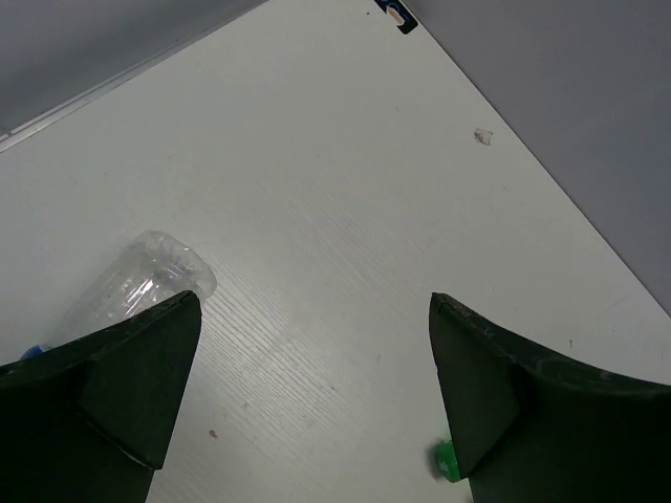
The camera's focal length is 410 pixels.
Prompt: Would you say the spot at pixel 130,257 lies more than 60 centimetres from where the camera is?
Response: nope

Prompt: Check which of the spot at pixel 458,439 and the spot at pixel 564,247 is farther from the camera.
Response: the spot at pixel 564,247

Prompt: Tell me if the spot at pixel 242,151 is beyond 89 centimetres from the camera.
Response: nope

Prompt: So is the spot at pixel 579,314 further from the camera than 29 centimetres, would you say?
Response: yep

Prompt: Depth comparison between the spot at pixel 430,408 and the spot at pixel 178,260: which is farther?
Response: the spot at pixel 430,408

Prompt: Estimate the true distance between the spot at pixel 564,247 and the spot at pixel 242,151. Round it.
Response: ~41 centimetres

